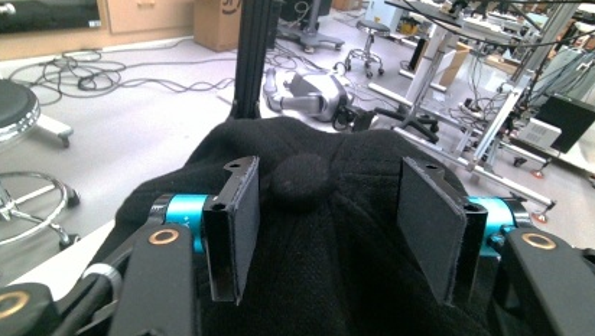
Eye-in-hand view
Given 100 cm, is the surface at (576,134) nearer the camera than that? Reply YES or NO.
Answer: NO
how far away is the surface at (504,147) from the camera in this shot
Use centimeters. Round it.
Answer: around 213 cm
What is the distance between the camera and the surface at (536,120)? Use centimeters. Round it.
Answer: around 222 cm
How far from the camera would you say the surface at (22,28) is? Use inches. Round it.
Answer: around 75 in
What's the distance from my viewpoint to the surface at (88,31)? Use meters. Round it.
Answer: around 2.17 m
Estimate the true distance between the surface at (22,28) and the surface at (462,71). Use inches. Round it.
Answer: around 153 in
